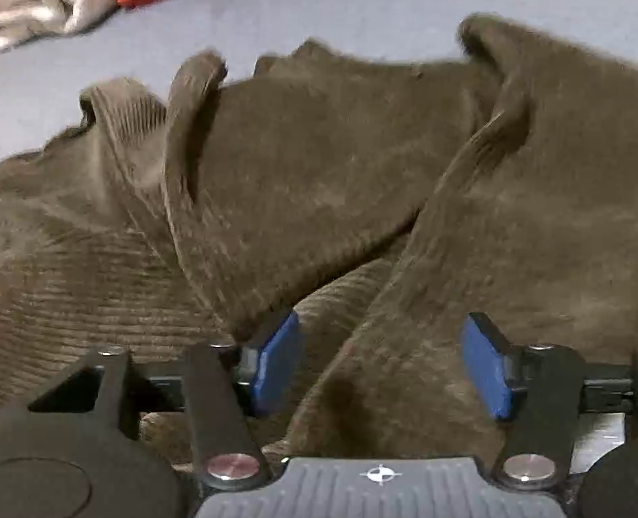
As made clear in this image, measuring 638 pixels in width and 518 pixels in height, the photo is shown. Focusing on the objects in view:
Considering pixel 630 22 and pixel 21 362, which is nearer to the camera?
pixel 21 362

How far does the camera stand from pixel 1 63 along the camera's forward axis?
93.7 cm

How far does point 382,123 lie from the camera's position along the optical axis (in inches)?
13.08

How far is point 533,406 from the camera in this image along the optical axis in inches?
2.89

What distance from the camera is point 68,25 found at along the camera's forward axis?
0.826 meters

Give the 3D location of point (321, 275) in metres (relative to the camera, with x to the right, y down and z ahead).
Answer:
(0.001, 0.008, 0.258)

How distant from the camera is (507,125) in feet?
0.814

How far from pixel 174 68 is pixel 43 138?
0.207 metres

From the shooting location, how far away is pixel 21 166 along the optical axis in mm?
455

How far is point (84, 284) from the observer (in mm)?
301

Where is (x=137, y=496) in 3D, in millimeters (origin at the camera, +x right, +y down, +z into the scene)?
(-23, 30, 55)

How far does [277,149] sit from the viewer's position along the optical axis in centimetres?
32.9

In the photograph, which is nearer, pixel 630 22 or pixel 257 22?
pixel 630 22

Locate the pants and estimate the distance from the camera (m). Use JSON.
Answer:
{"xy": [320, 183], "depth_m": 0.306}

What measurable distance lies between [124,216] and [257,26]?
38.2cm

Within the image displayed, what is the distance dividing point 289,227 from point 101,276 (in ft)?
0.419

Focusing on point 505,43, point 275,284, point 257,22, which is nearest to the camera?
point 275,284
